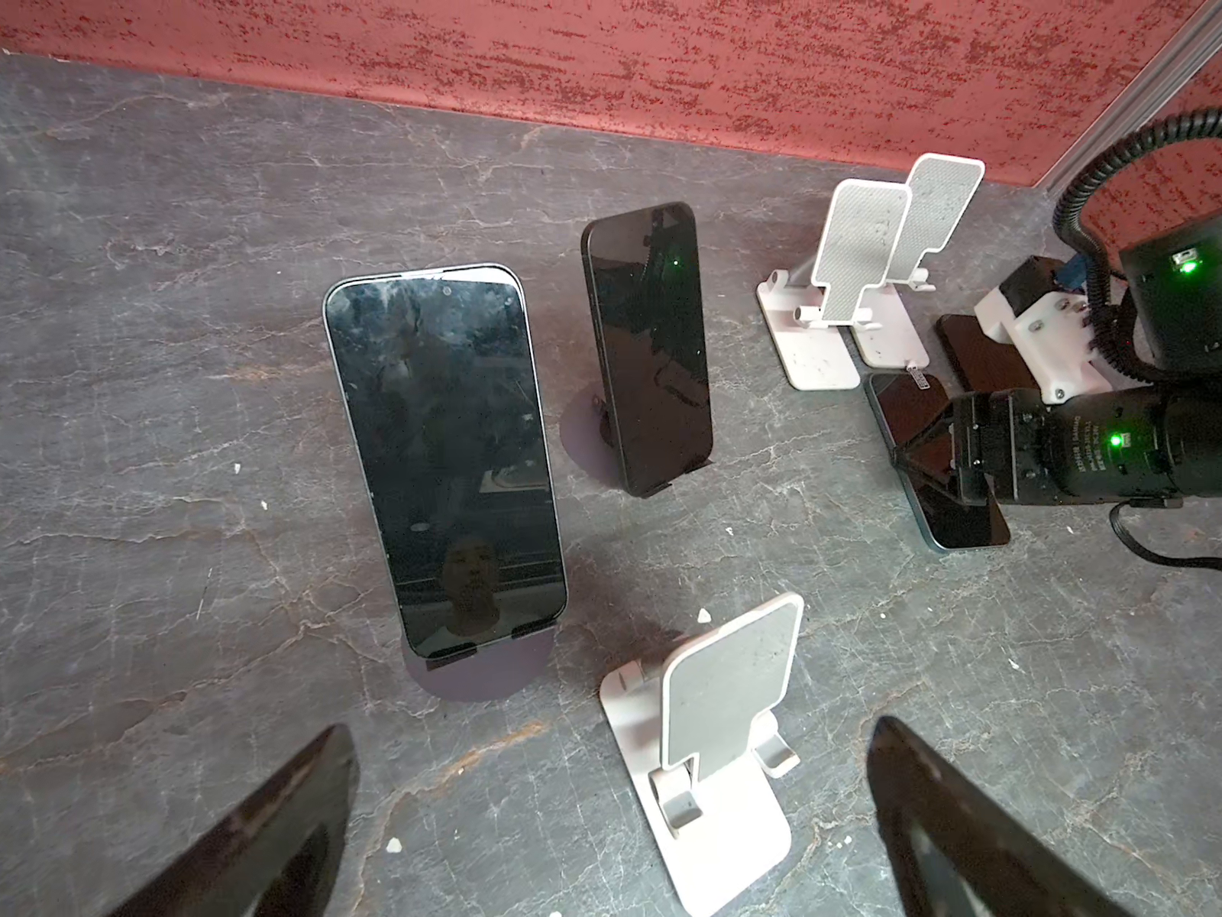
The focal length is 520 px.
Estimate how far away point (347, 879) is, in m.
0.229
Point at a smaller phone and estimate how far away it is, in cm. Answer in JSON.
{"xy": [956, 526], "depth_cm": 38.2}
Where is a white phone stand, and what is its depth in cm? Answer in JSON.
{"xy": [691, 717], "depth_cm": 20.0}
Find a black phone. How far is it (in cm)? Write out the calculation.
Location: (427, 332)
Opposite edges: (417, 271), (487, 643)
Size in the image = √((487 - 417)² + (643 - 271)²) = 379 px
Real size ≈ 14.5 cm
Depth = focal length · real size / size in the image = 520 · 14.5 / 379 = 19.9 cm
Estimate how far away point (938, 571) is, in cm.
36.8
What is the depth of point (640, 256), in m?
0.268
